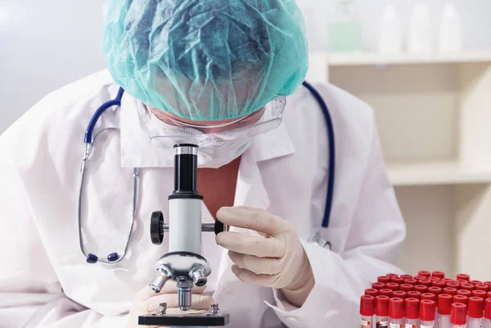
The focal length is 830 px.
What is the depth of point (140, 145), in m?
0.96
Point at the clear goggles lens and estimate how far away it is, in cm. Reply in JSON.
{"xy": [200, 133], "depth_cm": 84.5}
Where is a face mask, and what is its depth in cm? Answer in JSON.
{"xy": [193, 137], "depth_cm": 83.3}
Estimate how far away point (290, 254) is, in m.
0.86
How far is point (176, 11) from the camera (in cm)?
77.8
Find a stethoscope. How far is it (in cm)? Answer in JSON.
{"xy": [135, 175], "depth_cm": 95.7}
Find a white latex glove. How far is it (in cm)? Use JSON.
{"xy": [267, 252], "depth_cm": 82.8}
